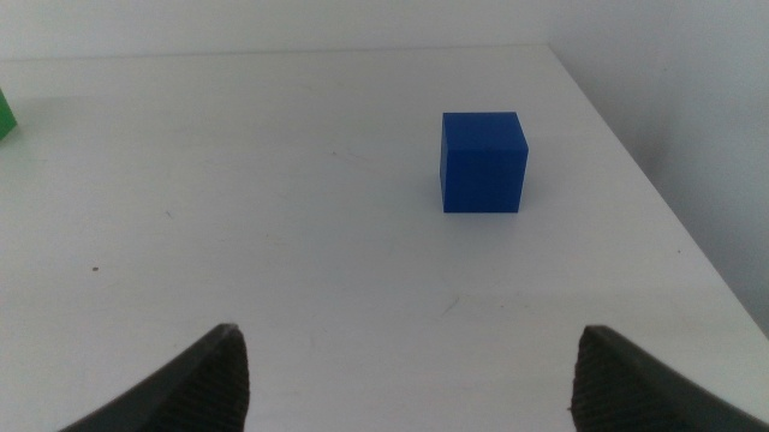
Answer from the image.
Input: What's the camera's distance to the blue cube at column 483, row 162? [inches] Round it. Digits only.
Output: 14
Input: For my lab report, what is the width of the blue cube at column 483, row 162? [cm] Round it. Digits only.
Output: 5
